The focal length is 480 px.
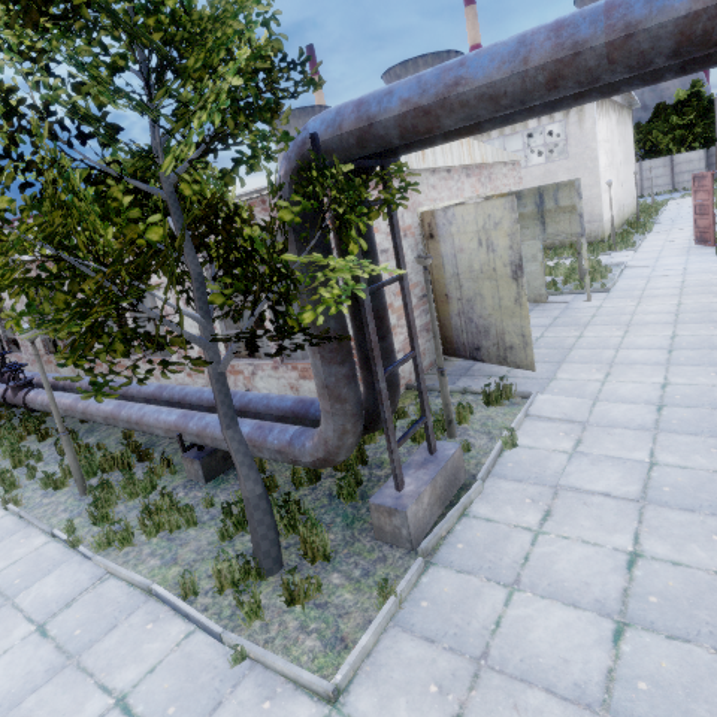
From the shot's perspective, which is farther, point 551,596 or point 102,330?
point 551,596

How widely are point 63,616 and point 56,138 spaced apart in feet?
19.3

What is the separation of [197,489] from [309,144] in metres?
6.44

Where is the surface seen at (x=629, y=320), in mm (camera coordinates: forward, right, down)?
(13467, 7344, -1097)

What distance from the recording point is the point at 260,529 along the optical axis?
6111 millimetres

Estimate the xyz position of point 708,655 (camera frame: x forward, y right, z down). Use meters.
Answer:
(4.48, 2.98, 2.51)

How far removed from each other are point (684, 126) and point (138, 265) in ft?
208

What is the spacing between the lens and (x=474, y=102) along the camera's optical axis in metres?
4.10

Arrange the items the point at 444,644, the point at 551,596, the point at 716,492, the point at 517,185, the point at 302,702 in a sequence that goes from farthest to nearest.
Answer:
1. the point at 517,185
2. the point at 716,492
3. the point at 551,596
4. the point at 444,644
5. the point at 302,702

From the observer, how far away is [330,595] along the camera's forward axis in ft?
19.0

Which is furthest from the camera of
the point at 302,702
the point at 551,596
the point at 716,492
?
the point at 716,492

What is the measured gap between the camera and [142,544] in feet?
24.3

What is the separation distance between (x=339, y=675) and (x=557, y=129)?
4504 cm

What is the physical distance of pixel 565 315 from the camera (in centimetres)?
1501

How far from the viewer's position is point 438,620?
524 centimetres

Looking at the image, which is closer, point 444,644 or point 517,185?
point 444,644

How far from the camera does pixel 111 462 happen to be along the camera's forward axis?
10.0 m

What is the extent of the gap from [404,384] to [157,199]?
7023 mm

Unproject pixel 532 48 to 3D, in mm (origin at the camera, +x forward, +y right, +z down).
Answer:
(3704, 1368, -2460)

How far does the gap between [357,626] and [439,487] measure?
7.15ft

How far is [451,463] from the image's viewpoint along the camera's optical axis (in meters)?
7.16

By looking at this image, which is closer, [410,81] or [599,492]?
[410,81]

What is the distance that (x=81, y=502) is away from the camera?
9.03 m
